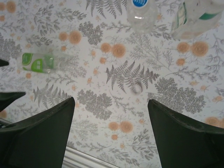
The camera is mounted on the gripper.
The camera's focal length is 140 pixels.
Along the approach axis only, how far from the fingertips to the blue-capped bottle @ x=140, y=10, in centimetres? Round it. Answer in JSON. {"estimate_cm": 17}
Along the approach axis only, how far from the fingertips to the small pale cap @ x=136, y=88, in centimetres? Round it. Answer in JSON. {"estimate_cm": 17}
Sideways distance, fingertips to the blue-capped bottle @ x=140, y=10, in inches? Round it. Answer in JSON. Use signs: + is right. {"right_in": 2}
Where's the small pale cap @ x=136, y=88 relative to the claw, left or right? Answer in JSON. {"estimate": "right"}
